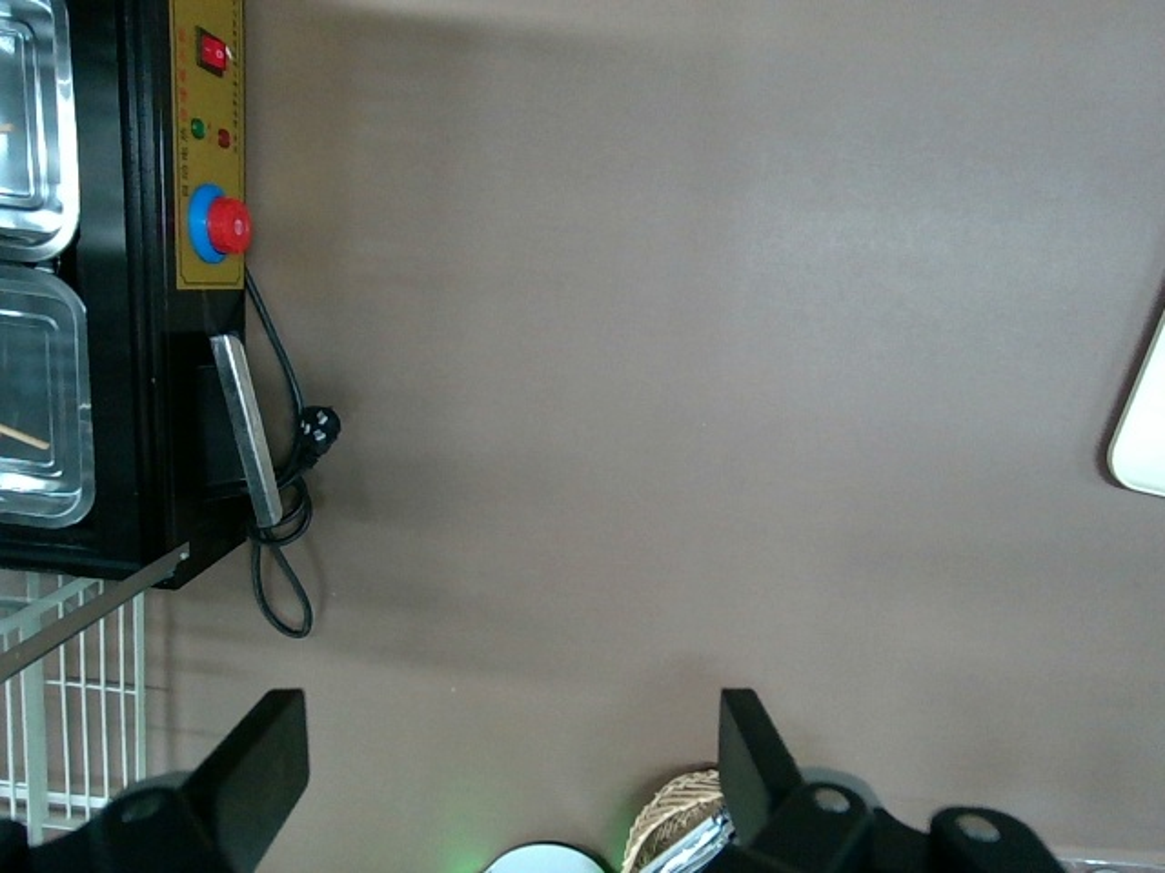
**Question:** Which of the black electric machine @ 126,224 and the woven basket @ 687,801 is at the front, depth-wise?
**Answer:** black electric machine

